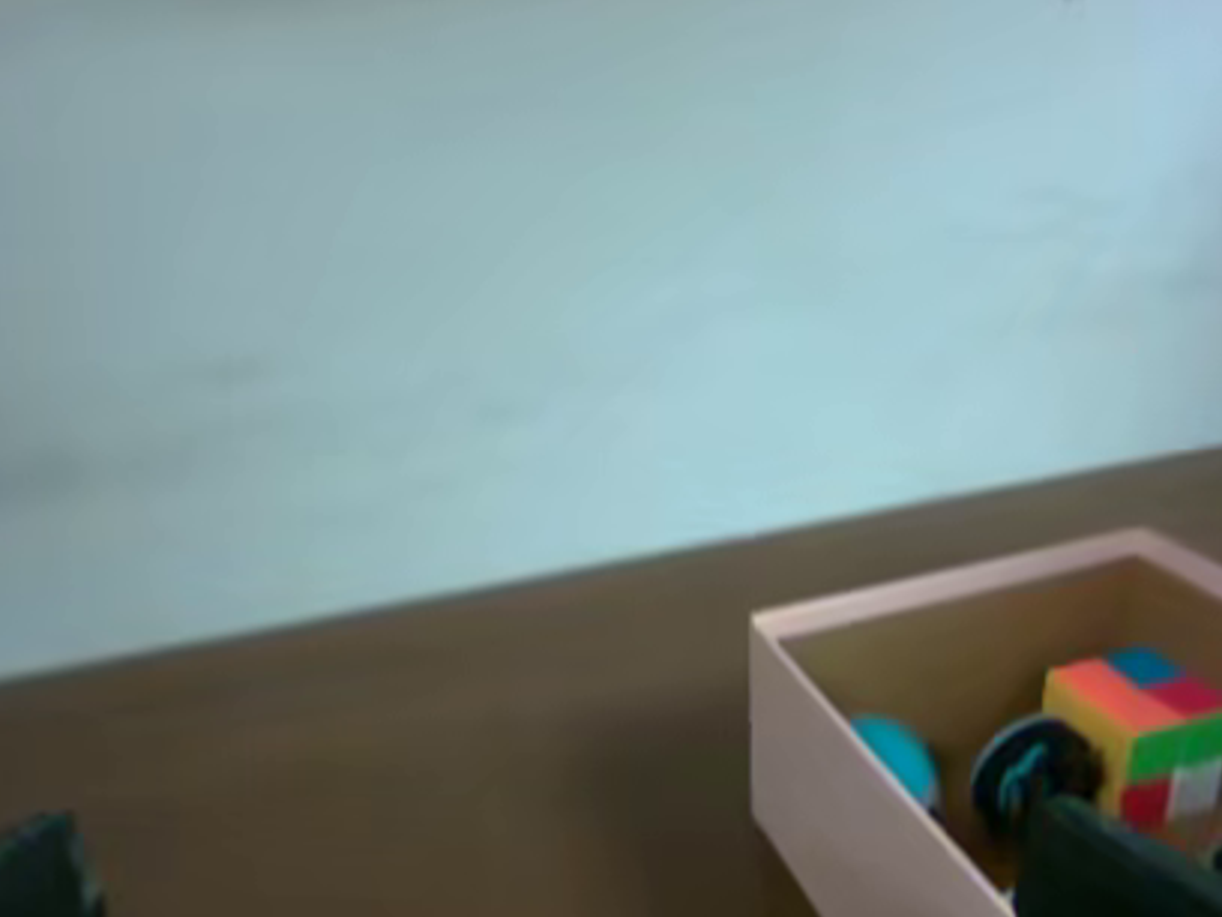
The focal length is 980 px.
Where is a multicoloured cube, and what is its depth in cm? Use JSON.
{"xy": [1151, 717], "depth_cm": 38.7}
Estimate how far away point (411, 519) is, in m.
0.625
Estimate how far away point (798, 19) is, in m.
0.561
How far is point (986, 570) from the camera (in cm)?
40.5
